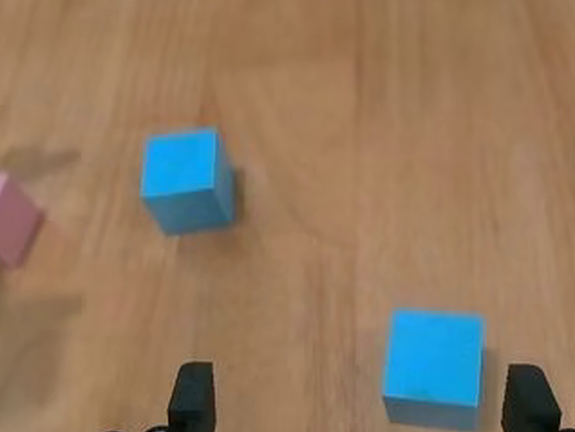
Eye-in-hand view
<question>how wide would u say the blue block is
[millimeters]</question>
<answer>about 31 mm</answer>
